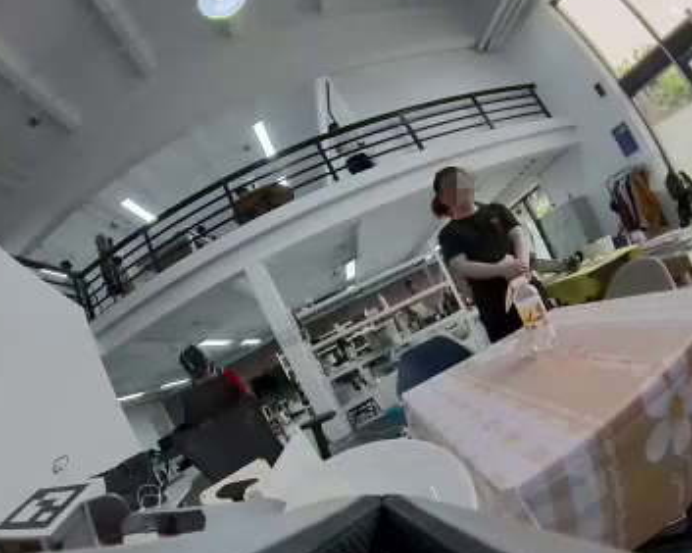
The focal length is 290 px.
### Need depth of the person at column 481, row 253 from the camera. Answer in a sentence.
In this image, the depth of the person at column 481, row 253 is roughly 5.1 ft.

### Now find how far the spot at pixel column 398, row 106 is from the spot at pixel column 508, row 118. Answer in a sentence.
The spot at pixel column 398, row 106 lies at a distance from the spot at pixel column 508, row 118 of about 5.3 ft.

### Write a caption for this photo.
A person in a dark top stands by a cloth-covered table in a bright workspace with a railed upper level.

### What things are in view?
People, tables, chairs, shelves, a bottle, a railing, hanging clothes, lights

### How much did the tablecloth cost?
Can't tell from the photo

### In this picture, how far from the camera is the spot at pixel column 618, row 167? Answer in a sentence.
The spot at pixel column 618, row 167 sits 10.6 ft from the camera.

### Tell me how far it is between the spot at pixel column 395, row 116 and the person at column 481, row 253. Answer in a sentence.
In the real scene, the spot at pixel column 395, row 116 and the person at column 481, row 253 are separated by 10.9 ft, point to point.

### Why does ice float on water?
Ice is less dense than liquid water because water expands as it freezes.

